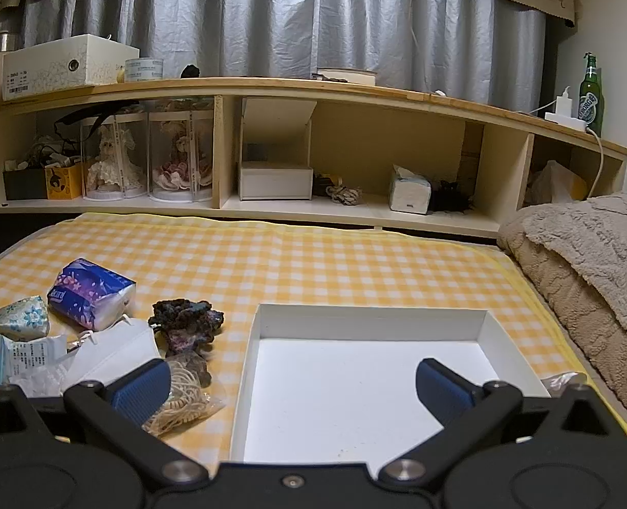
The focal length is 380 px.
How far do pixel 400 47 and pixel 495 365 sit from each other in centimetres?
88.8

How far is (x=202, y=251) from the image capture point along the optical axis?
0.665 meters

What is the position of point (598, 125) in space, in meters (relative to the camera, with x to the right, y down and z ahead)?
(0.826, -0.377, 0.825)

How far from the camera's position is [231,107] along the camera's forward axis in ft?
2.533

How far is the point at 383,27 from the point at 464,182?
0.497 m

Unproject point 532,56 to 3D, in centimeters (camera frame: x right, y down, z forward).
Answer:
(68.4, -61.6, 92.5)

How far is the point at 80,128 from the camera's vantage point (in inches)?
30.83

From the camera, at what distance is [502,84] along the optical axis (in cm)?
97.2

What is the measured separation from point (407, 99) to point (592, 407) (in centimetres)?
73.8

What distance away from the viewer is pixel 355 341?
18.98 inches

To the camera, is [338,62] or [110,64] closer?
[110,64]

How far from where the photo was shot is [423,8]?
35.47 inches

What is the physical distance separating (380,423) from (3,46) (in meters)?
1.227

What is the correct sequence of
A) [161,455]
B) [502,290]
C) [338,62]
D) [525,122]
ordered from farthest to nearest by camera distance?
[338,62] → [525,122] → [502,290] → [161,455]

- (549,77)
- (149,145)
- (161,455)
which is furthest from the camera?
(549,77)

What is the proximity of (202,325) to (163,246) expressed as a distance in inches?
11.38

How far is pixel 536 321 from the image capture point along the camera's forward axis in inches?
21.62

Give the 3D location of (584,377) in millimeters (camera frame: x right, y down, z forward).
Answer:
(357, 156, 386)

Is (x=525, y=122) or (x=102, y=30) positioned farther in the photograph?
(x=102, y=30)

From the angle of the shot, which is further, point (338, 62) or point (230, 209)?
point (338, 62)

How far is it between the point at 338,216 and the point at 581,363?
0.565m

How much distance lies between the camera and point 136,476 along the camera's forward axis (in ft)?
0.172

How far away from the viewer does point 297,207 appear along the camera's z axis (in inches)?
33.54
